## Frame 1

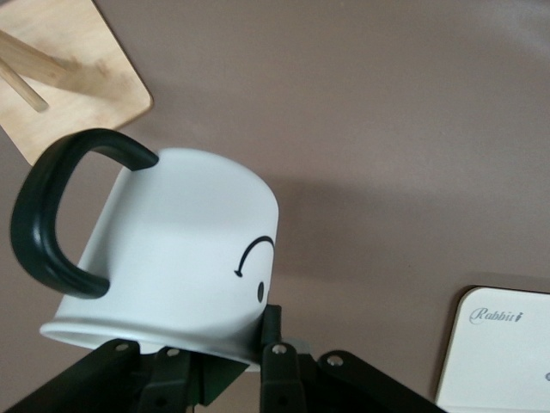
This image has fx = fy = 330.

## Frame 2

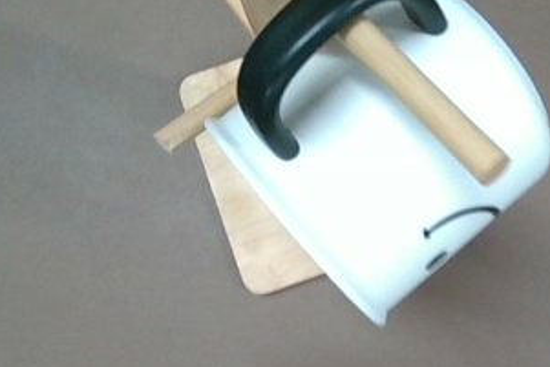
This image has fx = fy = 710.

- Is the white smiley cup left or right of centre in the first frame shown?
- left
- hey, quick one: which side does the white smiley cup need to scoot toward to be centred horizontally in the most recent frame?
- left
